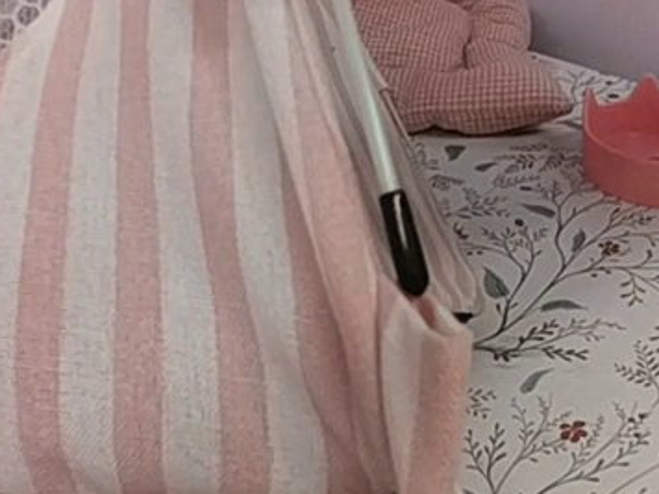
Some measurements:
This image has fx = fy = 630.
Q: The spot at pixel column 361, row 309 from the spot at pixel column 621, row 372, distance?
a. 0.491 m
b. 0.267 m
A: b.
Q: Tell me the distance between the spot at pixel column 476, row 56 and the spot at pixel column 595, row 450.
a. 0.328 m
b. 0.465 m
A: b.
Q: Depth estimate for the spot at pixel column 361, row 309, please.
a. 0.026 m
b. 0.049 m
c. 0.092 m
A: c.
